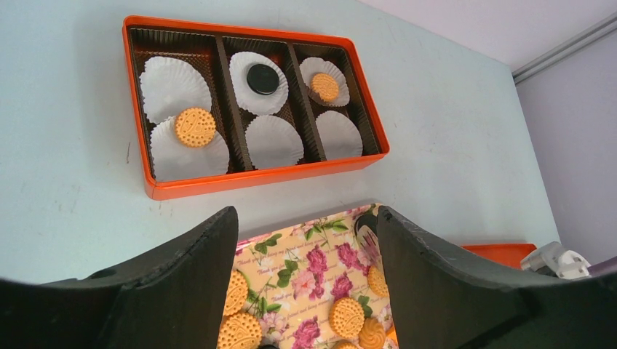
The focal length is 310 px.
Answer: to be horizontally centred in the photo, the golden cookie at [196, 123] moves right.
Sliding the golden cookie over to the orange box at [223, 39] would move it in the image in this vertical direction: up.
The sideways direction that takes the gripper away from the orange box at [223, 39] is right.
